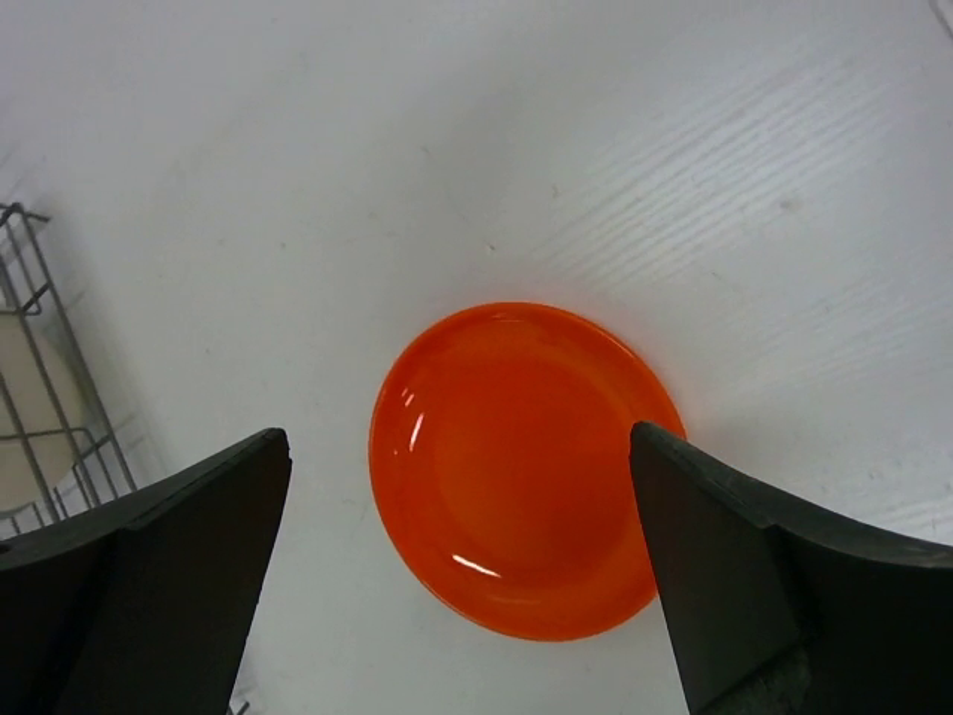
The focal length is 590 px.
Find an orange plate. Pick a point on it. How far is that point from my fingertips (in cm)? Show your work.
Where the fingertips would meet: at (458, 438), depth ≈ 14.9 cm
Orange plate: at (508, 410), depth ≈ 26.7 cm
Forward = object depth - fingertip depth = 26.7 - 14.9 = 11.8 cm
Right of the fingertips ≈ 1.8 cm
Down from the fingertips ≈ 0.3 cm
Distance = sqrt(forward^2 + right^2 + down^2) = sqrt(11.8^2 + 1.8^2 + 0.3^2) = 11.9 cm
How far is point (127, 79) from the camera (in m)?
0.36
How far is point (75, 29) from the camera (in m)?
0.37
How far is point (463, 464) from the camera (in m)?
0.28
